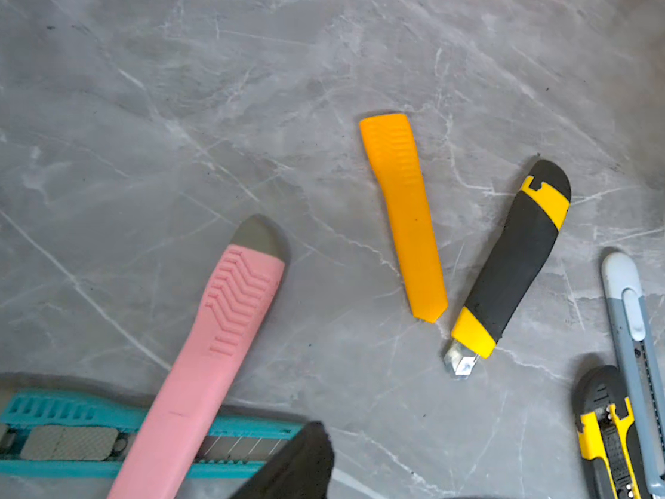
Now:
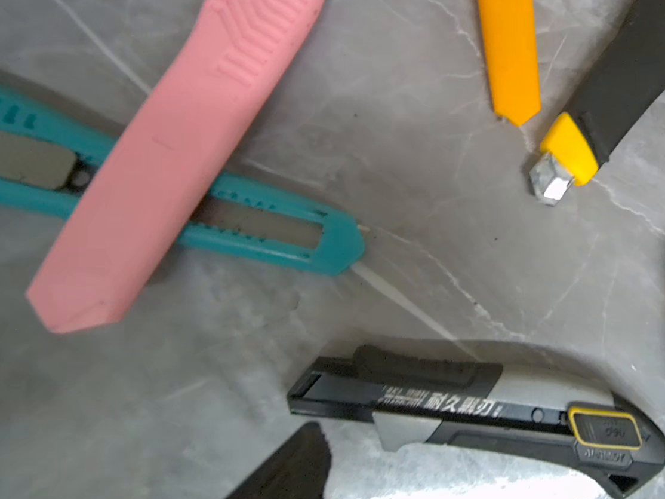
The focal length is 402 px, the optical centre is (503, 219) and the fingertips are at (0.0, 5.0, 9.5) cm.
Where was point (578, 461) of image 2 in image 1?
out of view
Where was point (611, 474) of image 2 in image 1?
out of view
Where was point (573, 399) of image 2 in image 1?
out of view
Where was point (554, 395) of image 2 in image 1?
out of view
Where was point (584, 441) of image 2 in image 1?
out of view
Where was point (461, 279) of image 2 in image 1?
[399, 455]
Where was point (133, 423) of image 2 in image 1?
out of view
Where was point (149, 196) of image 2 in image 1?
[167, 453]
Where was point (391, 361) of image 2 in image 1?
out of view
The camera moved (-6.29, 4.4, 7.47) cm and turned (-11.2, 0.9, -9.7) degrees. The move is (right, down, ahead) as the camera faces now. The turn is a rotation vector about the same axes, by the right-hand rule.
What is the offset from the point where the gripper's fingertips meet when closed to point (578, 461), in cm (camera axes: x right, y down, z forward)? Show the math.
Same point in image 1: out of view, so can't triangulate
Estimated depth ≈ 16.8 cm
Right of the camera ≈ 3.1 cm
Down from the camera ≈ 9.5 cm
From the fingertips = (right, down, depth) - fingertips = (3.1, 9.5, 16.8) - (0.0, 5.0, 9.5) = (3.1, 4.5, 7.3) cm
Would the fingertips close on that exact spot? no
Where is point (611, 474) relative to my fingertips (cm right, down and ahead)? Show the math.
Same point in image 1: out of view, so can't triangulate
Estimated depth ≈ 17.0 cm
Right of the camera ≈ 4.6 cm
Down from the camera ≈ 10.1 cm
From the fingertips = (right, down, depth) - fingertips = (4.6, 10.1, 17.0) - (0.0, 5.0, 9.5) = (4.6, 5.1, 7.5) cm
Would the fingertips close on that exact spot? no
